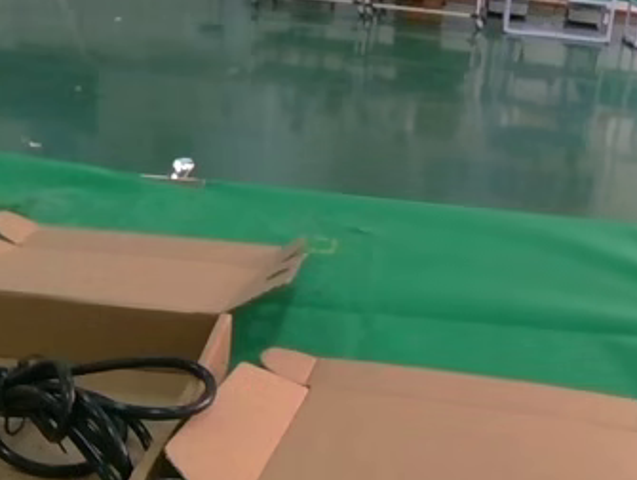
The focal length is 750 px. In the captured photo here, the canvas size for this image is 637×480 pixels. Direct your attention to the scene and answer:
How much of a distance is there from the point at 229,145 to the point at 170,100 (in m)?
0.667

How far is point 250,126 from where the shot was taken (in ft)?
11.529

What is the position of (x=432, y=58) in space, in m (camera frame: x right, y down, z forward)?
(0.746, -1.188, 4.758)

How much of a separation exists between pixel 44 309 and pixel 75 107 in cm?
328.1

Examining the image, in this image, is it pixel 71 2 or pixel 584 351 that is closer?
pixel 584 351

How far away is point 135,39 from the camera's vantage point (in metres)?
4.703

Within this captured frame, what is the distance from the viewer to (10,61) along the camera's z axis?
13.564ft

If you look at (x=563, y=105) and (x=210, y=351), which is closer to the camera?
(x=210, y=351)

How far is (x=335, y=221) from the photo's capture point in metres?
0.800

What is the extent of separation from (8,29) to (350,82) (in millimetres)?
2164

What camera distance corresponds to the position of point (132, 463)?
0.408 metres

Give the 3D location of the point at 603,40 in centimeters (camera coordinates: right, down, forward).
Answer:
(215.7, -150.3, 534.8)

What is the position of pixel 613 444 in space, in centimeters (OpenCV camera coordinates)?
(18.1, 12.6, 44.9)

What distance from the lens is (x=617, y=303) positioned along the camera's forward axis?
65.1 centimetres

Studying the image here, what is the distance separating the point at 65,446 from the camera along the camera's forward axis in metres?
0.458

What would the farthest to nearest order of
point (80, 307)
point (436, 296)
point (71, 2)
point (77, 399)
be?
point (71, 2) > point (436, 296) > point (80, 307) > point (77, 399)

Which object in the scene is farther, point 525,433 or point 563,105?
point 563,105

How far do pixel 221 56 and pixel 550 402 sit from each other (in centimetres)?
421.7

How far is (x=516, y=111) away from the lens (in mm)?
3897

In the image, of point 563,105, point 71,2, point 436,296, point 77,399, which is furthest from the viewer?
point 71,2

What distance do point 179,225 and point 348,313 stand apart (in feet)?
0.777

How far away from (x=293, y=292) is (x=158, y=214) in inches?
8.45

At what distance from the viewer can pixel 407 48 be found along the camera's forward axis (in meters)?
4.967
